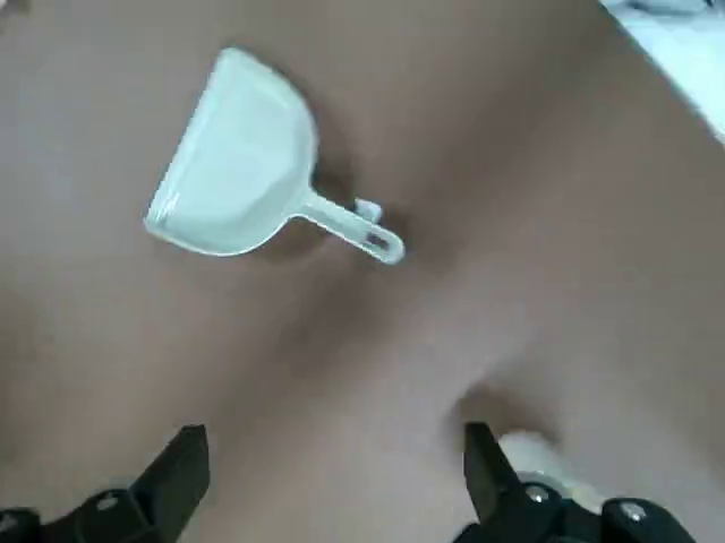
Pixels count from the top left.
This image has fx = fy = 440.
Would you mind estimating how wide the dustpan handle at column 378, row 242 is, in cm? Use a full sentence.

Measured across, the dustpan handle at column 378, row 242 comes to 3.1 cm.

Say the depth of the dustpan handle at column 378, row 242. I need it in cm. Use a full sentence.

The range from the camera to the dustpan handle at column 378, row 242 is 47.7 cm.

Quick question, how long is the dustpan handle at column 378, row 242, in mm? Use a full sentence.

Measured end to end, the dustpan handle at column 378, row 242 is approximately 121 mm.

